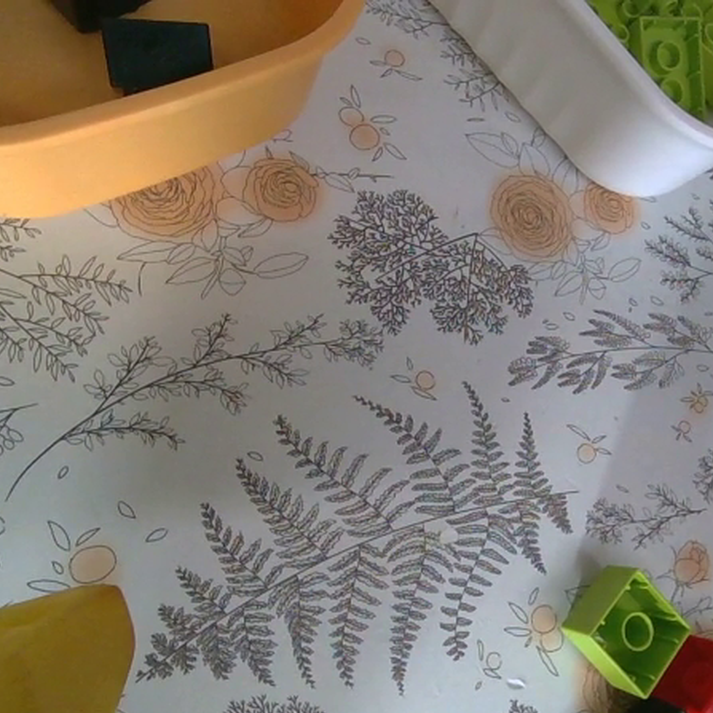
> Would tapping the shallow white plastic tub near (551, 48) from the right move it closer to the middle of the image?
Yes
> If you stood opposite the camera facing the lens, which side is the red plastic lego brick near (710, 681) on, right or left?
Left
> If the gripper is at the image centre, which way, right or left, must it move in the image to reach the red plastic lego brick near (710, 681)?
Right
